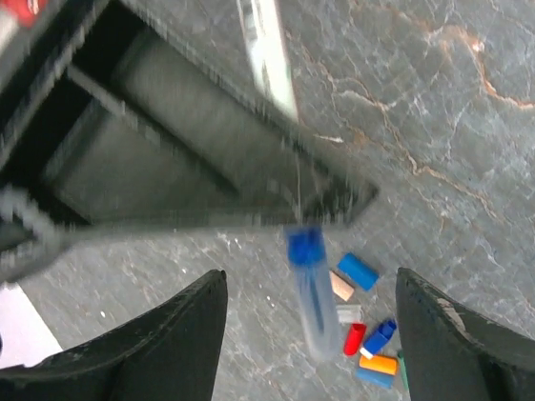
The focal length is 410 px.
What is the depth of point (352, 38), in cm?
26.8
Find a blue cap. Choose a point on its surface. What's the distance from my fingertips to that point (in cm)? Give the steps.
Where the fingertips would meet: at (310, 277), depth ≈ 14.9 cm
Blue cap: at (378, 377), depth ≈ 34.7 cm
Ahead = object depth - fingertip depth = 34.7 - 14.9 = 19.8 cm
Right of the fingertips ≈ 5.5 cm
Down from the fingertips ≈ 10.9 cm
Total distance = √(ahead² + right² + down²) = √(19.8² + 5.5² + 10.9²) = 23.3 cm
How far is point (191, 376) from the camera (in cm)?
10.5
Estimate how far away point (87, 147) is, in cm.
11.1
